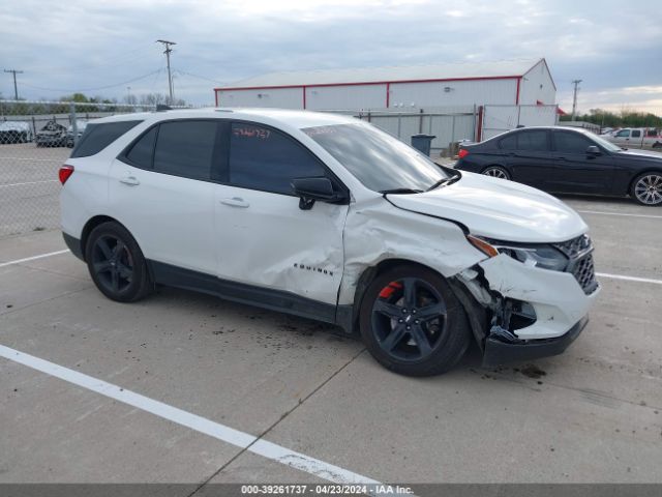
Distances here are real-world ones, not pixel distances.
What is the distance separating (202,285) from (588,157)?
29.5ft

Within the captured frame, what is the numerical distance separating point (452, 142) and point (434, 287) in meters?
23.9

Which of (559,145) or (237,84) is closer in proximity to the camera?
(559,145)

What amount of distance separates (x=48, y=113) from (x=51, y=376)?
14.4m

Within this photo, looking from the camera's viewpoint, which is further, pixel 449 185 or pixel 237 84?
pixel 237 84

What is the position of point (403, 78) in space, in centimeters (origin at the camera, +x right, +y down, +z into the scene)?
(489, -1141, 3669)

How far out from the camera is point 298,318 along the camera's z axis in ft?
15.9

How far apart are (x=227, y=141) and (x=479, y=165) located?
852cm

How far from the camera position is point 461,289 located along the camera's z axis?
3.50m

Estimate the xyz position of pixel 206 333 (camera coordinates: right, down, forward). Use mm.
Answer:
(-1037, 710, 4551)

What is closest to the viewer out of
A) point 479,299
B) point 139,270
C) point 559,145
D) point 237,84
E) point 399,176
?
point 479,299

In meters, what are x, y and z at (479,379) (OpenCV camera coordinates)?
(1.03, 0.90, 3.78)

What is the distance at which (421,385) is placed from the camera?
3689mm

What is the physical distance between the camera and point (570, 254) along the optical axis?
3.56m

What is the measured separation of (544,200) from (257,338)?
252 centimetres

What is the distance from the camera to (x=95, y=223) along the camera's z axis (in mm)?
5281

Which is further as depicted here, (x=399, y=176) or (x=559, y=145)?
(x=559, y=145)

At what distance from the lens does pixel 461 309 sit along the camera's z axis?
3520 mm

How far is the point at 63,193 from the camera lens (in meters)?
5.48

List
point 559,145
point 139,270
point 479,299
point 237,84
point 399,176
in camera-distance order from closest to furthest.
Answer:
point 479,299 → point 399,176 → point 139,270 → point 559,145 → point 237,84

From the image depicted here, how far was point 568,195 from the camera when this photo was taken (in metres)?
12.2

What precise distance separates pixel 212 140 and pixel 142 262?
4.42ft

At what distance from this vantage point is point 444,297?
11.6ft
